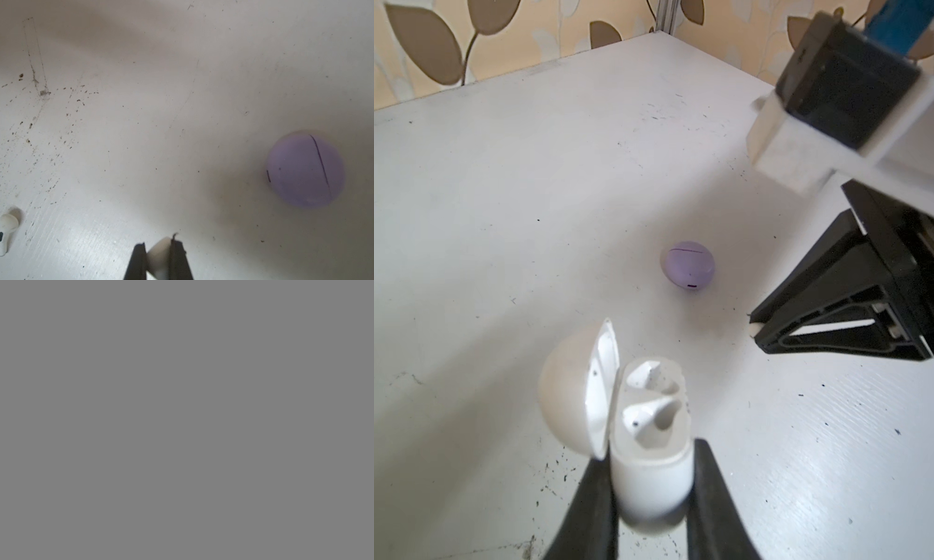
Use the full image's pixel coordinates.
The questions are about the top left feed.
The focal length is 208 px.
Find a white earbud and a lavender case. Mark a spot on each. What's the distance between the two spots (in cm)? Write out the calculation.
White earbud: at (159, 260), depth ≈ 8.9 cm
Lavender case: at (305, 168), depth ≈ 14.4 cm
Difference in the image plane ≈ 10.5 cm
Depth difference = 14.4 - 8.9 = 5.5 cm
Total distance = sqrt(difference in the image plane^2 + depth difference^2) = sqrt(10.5^2 + 5.5^2) = 11.9 cm
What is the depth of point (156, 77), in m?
0.190
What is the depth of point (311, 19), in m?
0.181
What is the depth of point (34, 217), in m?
0.184
